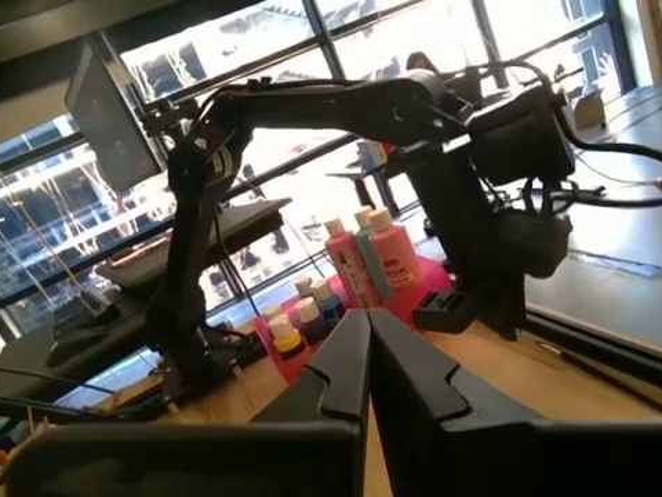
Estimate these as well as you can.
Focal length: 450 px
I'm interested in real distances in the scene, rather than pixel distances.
The distance from the spot at column 473, row 104 to the spot at column 287, row 348 is 34.2 centimetres.
In this image, the depth of the spot at column 287, row 348 is roughly 54.5 centimetres.
Seen from the camera, the spot at column 585, row 166 lies at a depth of 333.6 centimetres.
